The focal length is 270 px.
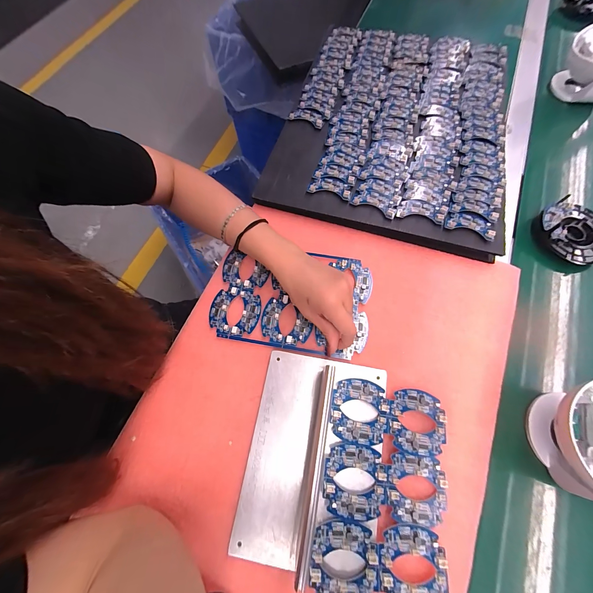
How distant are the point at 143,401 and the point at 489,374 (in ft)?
1.383

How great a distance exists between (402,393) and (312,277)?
0.169 metres

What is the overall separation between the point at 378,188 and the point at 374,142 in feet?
0.314

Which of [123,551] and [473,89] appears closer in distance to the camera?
[123,551]

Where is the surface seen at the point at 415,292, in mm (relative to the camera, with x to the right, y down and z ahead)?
(162, -5, 364)

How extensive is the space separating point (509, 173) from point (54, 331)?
83.8cm

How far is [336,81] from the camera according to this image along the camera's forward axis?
504 millimetres

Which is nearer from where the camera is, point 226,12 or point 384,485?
point 384,485

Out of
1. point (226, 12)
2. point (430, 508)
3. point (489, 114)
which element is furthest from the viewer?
point (226, 12)

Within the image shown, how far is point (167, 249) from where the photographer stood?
4.649ft

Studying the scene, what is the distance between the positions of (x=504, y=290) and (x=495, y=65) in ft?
1.530

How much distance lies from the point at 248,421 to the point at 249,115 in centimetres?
116.8

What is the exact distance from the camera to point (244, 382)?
13.09 inches

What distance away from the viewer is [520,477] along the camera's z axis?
331 mm

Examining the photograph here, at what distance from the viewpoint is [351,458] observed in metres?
0.279

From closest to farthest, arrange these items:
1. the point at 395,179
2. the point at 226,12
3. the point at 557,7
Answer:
the point at 395,179, the point at 557,7, the point at 226,12

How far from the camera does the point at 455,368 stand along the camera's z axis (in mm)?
327

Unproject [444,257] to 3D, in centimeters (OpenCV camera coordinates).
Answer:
(21.6, -5.6, 39.0)

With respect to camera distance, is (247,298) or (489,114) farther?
(489,114)

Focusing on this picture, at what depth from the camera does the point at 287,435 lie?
0.297 m

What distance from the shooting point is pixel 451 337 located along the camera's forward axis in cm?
34.2

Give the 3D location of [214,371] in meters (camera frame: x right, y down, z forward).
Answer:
(-0.104, 0.096, 0.341)

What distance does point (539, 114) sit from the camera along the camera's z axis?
0.561m
